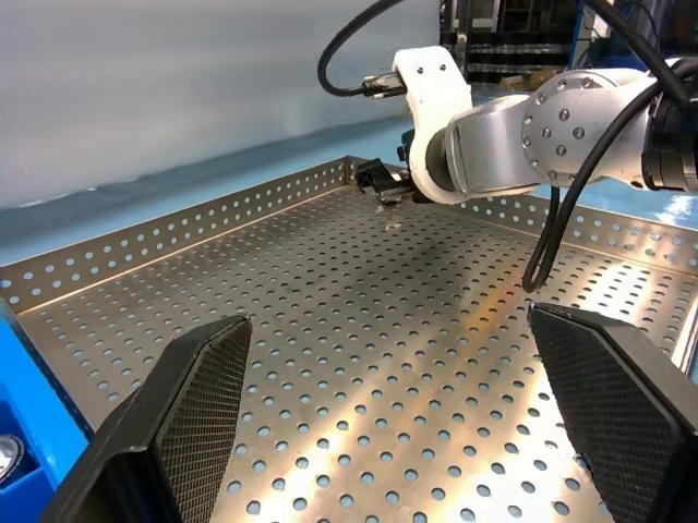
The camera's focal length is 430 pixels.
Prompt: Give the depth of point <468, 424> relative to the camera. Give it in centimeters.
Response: Close to 23.3 cm.

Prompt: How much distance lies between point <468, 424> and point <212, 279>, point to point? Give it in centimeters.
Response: That's roughly 23.8 cm.

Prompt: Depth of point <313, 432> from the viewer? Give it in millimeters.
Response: Roughly 231 mm.

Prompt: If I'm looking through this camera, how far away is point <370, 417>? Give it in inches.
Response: I'd say 9.4 in.

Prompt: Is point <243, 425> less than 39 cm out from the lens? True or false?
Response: True

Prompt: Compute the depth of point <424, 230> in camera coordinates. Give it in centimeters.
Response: 44.5 cm from the camera.

